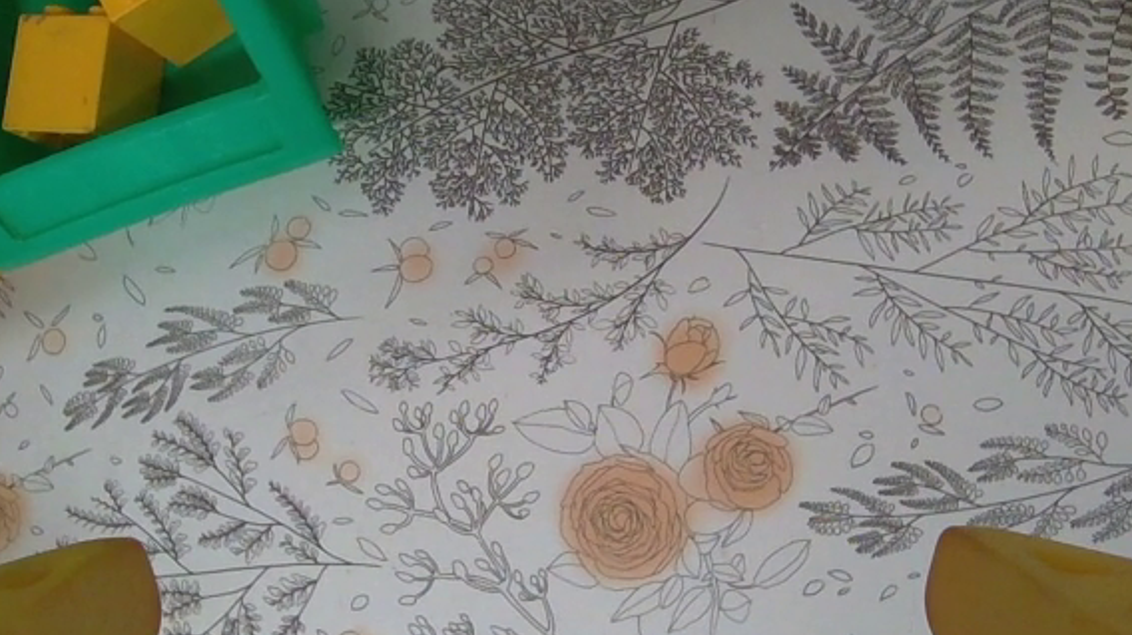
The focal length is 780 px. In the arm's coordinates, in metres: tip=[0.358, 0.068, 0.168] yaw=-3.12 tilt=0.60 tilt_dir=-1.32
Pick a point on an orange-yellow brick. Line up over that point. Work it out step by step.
Orange-yellow brick: pixel (82, 78)
Going straight down, the gripper lands at: (615, 462)
Error right in the picture ≈ -0.160 m
Error up in the picture ≈ 0.121 m
Picture right, in the arm's axes = (cos(yaw), sin(yaw)) = (cos(-3.12), sin(-3.12)) = (-1.000, -0.022)
Picture up, in the arm's axes = (-sin(yaw), cos(yaw)) = (0.022, -1.000)
Move = error right · picture right + error up · picture up = -0.160 · (-1.000, -0.022) + 0.121 · (0.022, -1.000) = (0.163, -0.117) m
New position = tip + move = (0.358, 0.068) + (0.163, -0.117) = (0.521, -0.049) m
Length of the move = √(0.163² + (-0.117)²) = 0.201 m
Lined up before moving (within 0.02 m)? 0.201 ≥ 0.02, so no
